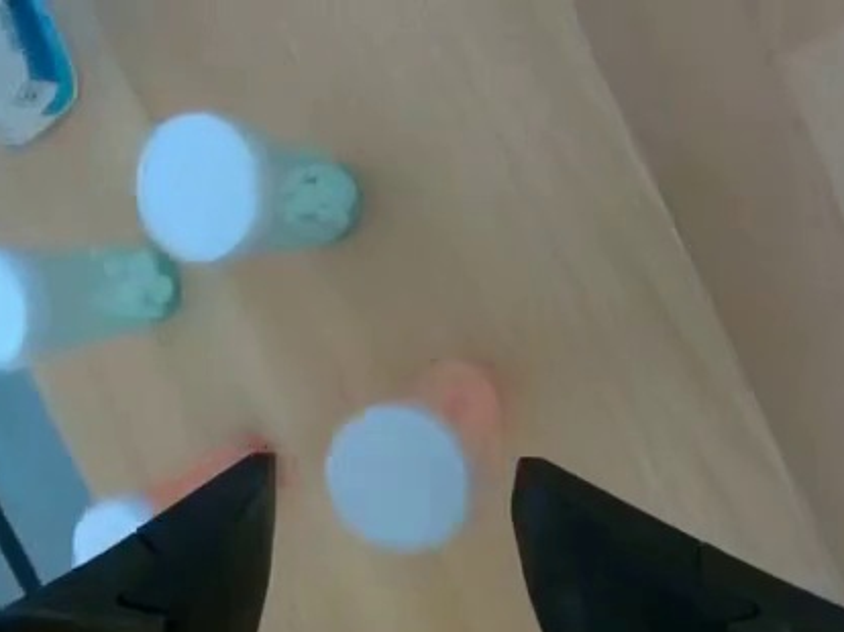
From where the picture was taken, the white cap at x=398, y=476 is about 117 mm away.
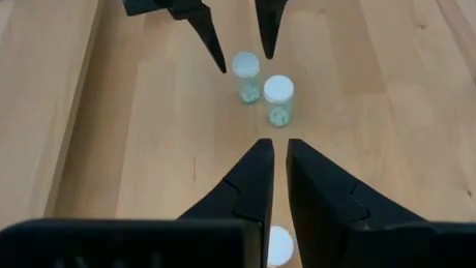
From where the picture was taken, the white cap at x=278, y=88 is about 302 mm away.
